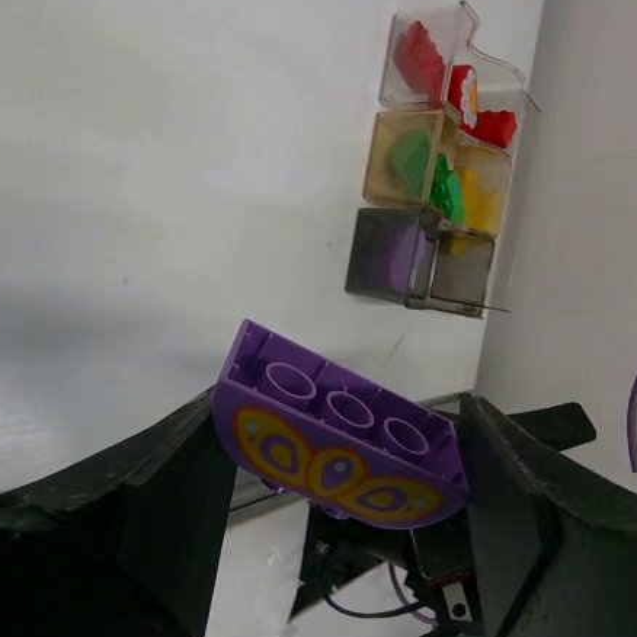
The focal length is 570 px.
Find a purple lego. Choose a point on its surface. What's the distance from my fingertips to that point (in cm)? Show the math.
Where the fingertips would meet: pixel (348, 402), depth ≈ 14.9 cm
Purple lego: pixel (306, 423), depth ≈ 12.0 cm
Forward = object depth − fingertip depth = 12.0 − 14.9 = -2.9 cm
Right of the fingertips ≈ -0.8 cm
Down from the fingertips ≈ 0.1 cm
Straight-line distance = √(forward² + right² + down²) = √((-2.9)² + (-0.8)² + 0.1²) = 3.0 cm
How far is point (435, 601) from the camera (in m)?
0.263
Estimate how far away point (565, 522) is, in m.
0.069
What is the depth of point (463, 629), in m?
0.236
